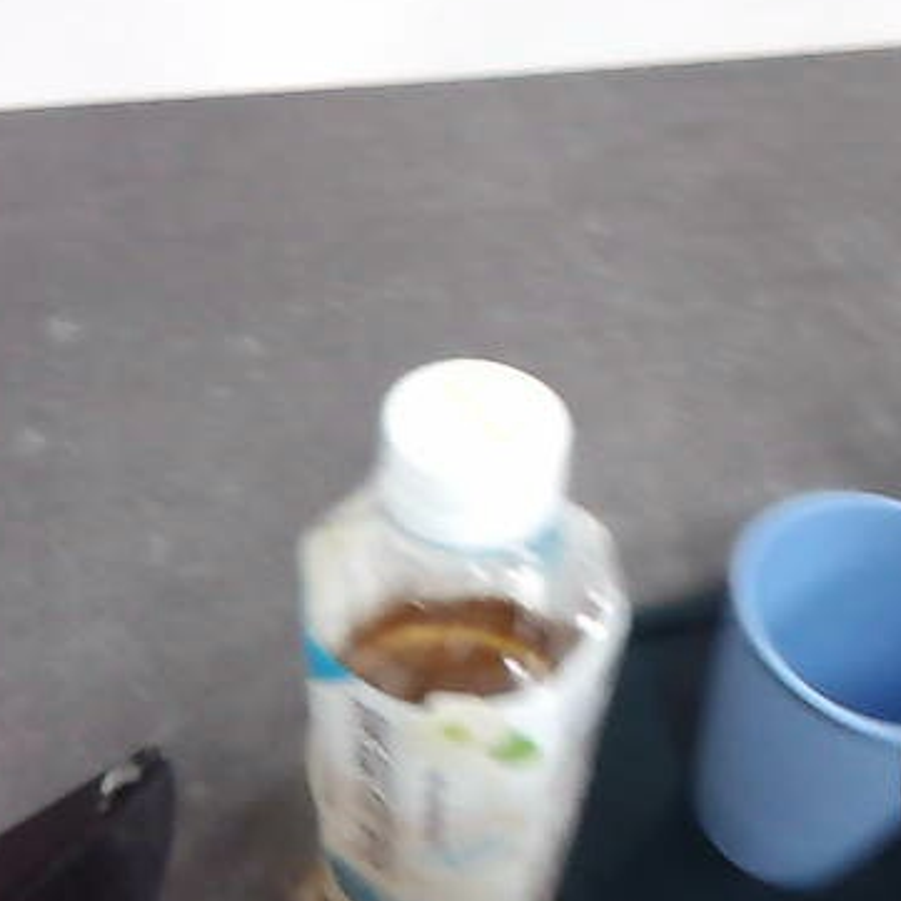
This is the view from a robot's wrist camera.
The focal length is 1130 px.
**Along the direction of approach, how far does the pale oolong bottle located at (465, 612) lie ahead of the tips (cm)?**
roughly 7.2 cm

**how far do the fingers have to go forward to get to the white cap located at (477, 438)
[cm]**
roughly 7.4 cm

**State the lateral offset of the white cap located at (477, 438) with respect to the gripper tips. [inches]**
0.5 in to the left

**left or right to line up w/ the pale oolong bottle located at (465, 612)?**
left

